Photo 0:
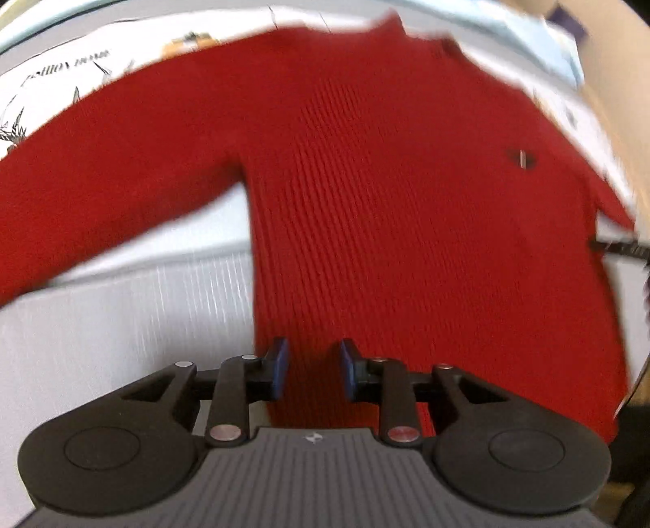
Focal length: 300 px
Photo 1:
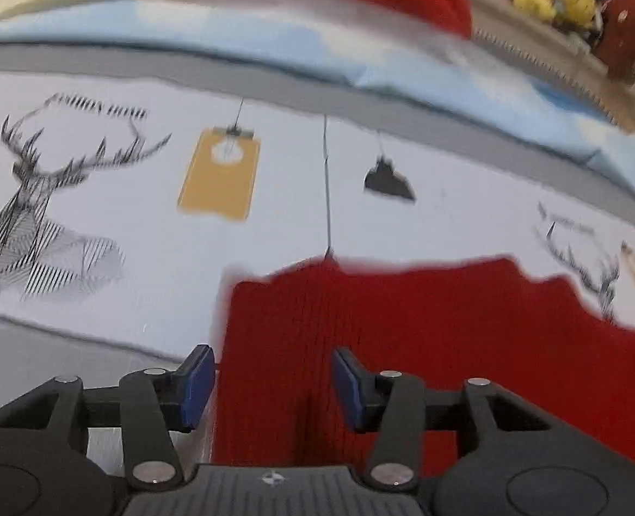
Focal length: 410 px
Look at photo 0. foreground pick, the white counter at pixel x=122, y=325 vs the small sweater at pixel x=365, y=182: the white counter
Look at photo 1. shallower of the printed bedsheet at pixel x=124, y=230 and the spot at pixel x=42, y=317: the spot at pixel x=42, y=317
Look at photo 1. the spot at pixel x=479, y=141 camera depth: 0.530 meters
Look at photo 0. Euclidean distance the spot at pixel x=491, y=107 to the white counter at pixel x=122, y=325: 0.382 meters
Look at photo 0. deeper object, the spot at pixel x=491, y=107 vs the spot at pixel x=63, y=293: the spot at pixel x=491, y=107
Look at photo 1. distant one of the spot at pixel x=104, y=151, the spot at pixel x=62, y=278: the spot at pixel x=104, y=151
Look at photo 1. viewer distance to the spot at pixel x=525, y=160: 0.545 meters
